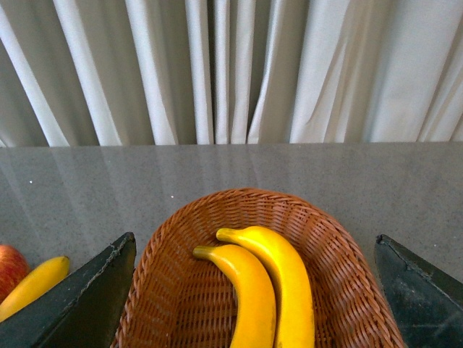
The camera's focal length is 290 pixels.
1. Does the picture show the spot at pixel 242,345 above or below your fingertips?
In the picture, the spot at pixel 242,345 is below the fingertips.
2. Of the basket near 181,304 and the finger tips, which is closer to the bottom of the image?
The basket near 181,304 is closer to the bottom edge than the finger tips.
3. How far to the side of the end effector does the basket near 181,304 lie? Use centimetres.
Looks like 6.5 cm left.
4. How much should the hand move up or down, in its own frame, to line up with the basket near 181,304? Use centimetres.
The gripper should go 21.4 cm down.
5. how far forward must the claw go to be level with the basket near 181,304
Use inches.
5.1 in or so.
